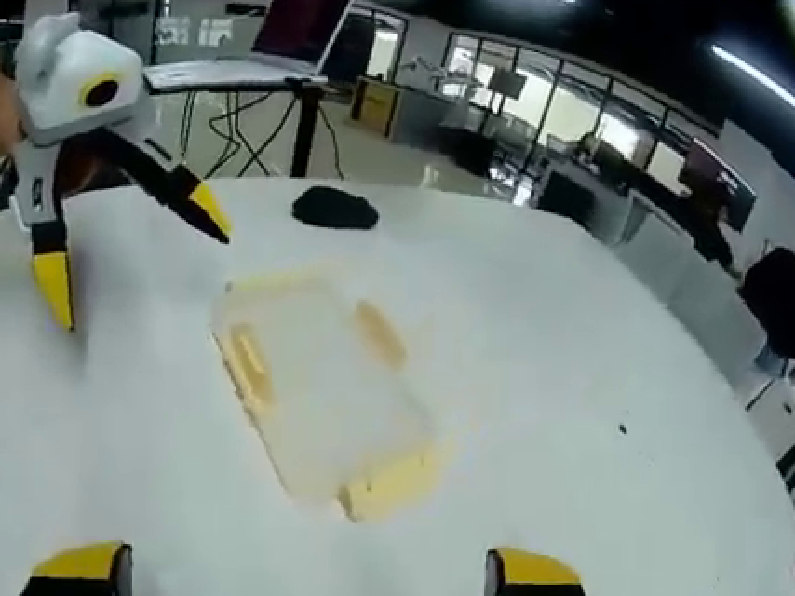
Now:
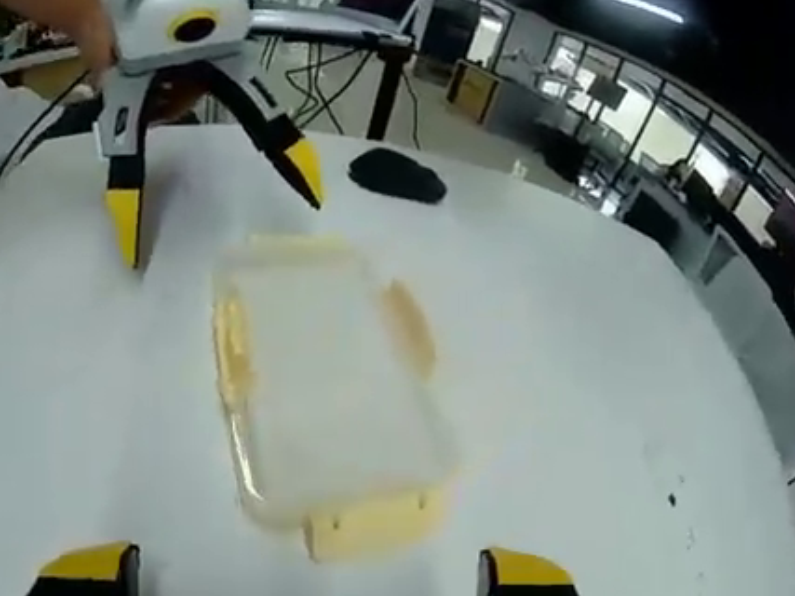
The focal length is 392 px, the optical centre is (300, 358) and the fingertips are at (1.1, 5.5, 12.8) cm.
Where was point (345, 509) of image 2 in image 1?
[368, 474]
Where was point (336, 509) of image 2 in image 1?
[363, 476]
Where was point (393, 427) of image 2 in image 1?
[385, 411]
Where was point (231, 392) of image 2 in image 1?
[259, 402]
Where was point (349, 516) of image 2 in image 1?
[372, 479]
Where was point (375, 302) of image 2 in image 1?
[347, 319]
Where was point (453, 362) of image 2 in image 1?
[421, 357]
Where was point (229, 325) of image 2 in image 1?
[244, 351]
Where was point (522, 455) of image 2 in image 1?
[489, 416]
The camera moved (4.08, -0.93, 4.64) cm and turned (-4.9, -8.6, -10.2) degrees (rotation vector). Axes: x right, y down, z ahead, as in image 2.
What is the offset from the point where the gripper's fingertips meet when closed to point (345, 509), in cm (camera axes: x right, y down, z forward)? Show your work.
In image 1: (368, 474)
Lens distortion: small
Without the rotation = (368, 474) rotated by (4.9, 8.6, 10.2) degrees = (409, 457)
Shift in x = 409 - 345 = 64 px
Pixels from centre = 409 - 300 = 109 px
Depth = (focal length * move right - pixels from centre * move ahead) / shift = (392 * 4.08 - 109 * 4.64) / 64 = (1599.36 - 505.76) / 64 = 1093.6 / 64 = 17.1 cm
Right of the camera ≈ 2.1 cm
Down from the camera ≈ 6.9 cm
Offset = (right, down, depth) - fingertips = (2.1, 6.9, 17.1) - (1.1, 5.5, 12.8) = (1.0, 1.4, 4.3) cm
Would closing now pinch that exact spot? no
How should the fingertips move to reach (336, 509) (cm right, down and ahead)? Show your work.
In image 1: (363, 476)
Lens distortion: small
Without the rotation = (363, 476) rotated by (4.9, 8.6, 10.2) degrees = (403, 458)
Shift in x = 403 - 336 = 67 px
Pixels from centre = 403 - 300 = 103 px
Depth = (focal length * move right - pixels from centre * move ahead) / shift = (392 * 4.08 - 103 * 4.64) / 67 = (1599.36 - 477.92) / 67 = 1121.44 / 67 = 16.7 cm
Right of the camera ≈ 1.6 cm
Down from the camera ≈ 6.8 cm
Offset = (right, down, depth) - fingertips = (1.6, 6.8, 16.7) - (1.1, 5.5, 12.8) = (0.5, 1.3, 3.9) cm
Would closing now pinch that exact spot? no
